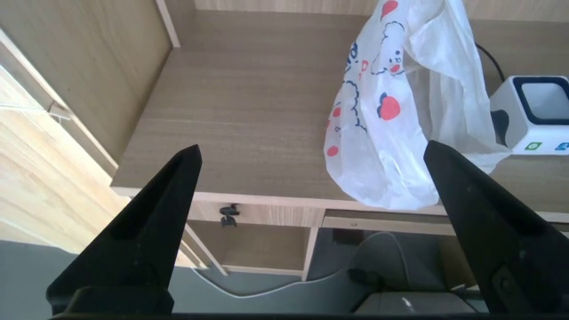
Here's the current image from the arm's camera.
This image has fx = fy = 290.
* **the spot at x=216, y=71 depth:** 22.2in
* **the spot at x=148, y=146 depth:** 18.3in
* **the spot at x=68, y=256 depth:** 43.8in
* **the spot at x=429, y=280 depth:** 40.3in
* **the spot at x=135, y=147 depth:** 18.3in
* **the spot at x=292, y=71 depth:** 22.2in
